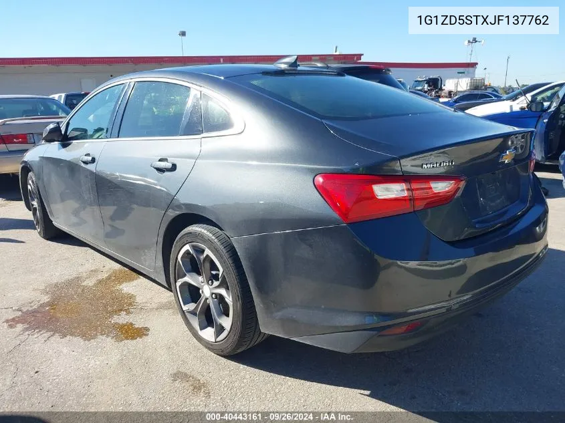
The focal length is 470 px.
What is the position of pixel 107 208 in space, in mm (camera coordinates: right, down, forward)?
(-1294, -25, 3457)

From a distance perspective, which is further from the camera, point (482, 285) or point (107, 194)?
point (107, 194)

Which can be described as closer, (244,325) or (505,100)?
(244,325)

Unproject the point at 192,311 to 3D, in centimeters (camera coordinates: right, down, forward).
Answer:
(-56, 62, 290)

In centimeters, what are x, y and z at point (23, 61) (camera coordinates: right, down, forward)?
(-1856, -1079, 3356)

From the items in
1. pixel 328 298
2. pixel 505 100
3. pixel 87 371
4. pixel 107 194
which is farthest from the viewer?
pixel 505 100

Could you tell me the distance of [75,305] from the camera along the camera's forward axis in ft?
11.6

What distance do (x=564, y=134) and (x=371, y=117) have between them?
5.92 meters

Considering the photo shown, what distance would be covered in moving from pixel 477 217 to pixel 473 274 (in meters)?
0.29

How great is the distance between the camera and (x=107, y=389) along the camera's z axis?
2523mm

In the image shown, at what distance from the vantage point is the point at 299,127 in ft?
7.62

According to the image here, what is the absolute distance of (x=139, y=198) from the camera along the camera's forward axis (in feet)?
10.0

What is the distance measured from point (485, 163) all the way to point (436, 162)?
14.6 inches

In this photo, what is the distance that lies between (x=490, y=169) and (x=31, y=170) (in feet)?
14.6

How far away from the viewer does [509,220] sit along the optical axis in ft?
8.05

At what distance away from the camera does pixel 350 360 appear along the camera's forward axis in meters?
2.72

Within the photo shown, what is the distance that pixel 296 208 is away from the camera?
7.01 feet

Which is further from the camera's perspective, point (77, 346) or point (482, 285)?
point (77, 346)

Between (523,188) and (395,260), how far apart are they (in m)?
1.20

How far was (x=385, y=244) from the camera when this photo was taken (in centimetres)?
199

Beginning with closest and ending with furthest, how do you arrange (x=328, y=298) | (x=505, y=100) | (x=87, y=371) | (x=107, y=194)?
(x=328, y=298) → (x=87, y=371) → (x=107, y=194) → (x=505, y=100)

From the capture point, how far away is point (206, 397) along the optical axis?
2430 mm

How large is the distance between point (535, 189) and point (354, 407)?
5.55ft
